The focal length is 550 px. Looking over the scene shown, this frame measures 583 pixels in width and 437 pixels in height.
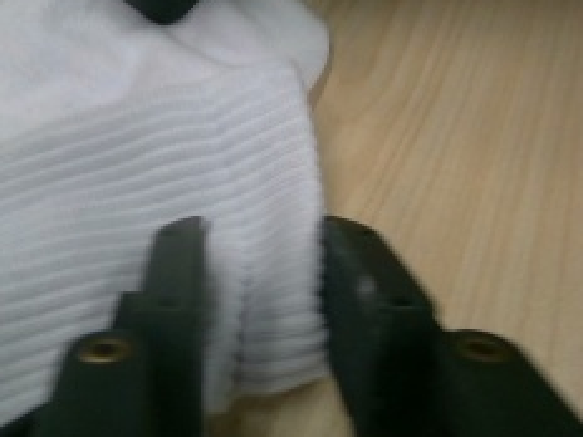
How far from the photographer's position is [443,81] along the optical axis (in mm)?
154

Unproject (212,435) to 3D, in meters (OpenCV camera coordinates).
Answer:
(-0.015, 0.042, 0.103)

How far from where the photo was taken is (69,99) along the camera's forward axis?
116mm

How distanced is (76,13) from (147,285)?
0.082 m

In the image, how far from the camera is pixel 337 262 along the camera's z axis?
0.089 m

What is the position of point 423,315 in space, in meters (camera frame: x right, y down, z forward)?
(0.017, 0.013, 0.073)

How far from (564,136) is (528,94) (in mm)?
15

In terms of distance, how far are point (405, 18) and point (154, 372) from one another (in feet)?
0.439

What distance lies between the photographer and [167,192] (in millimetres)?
101

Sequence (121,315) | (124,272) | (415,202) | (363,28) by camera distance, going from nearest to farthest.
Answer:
(121,315) < (124,272) < (415,202) < (363,28)

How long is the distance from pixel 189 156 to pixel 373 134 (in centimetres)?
5.7

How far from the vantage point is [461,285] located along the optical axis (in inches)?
4.93

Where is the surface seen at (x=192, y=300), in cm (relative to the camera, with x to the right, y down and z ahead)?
(-1.4, 1.1, 7.3)

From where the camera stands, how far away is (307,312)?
0.093 m

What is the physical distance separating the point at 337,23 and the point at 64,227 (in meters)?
0.104

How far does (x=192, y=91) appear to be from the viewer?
0.109 metres

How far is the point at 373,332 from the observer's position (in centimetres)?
7.4

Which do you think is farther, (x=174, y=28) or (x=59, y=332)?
(x=174, y=28)

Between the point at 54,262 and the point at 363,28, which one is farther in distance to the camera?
the point at 363,28

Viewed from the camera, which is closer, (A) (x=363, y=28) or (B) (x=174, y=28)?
(B) (x=174, y=28)

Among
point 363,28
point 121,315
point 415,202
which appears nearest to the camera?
point 121,315

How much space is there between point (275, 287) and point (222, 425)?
2.9 centimetres

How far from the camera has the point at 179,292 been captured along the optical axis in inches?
2.92
